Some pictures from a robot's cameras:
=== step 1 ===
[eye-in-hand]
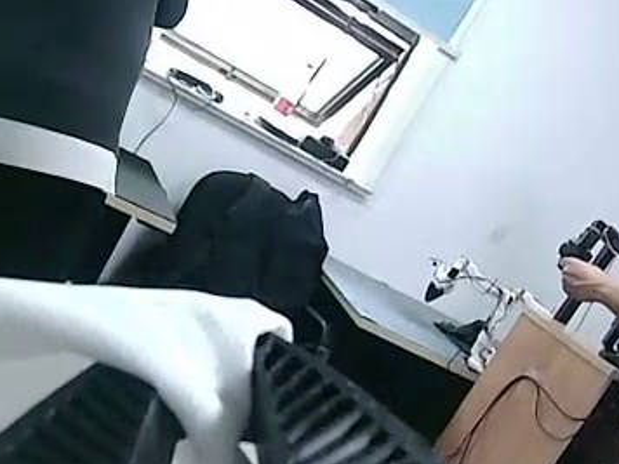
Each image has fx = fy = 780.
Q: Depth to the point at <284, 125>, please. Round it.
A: Roughly 8 feet.
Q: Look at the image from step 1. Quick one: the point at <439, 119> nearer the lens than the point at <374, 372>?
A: No.
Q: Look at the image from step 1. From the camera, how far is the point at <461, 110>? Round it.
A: Roughly 9 feet.
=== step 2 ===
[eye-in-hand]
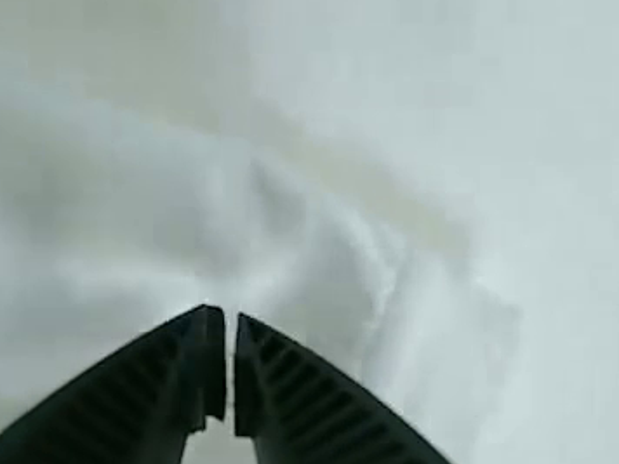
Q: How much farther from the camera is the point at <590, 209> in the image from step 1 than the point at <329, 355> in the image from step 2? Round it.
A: 9 feet.
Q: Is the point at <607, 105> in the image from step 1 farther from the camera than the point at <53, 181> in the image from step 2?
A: Yes.
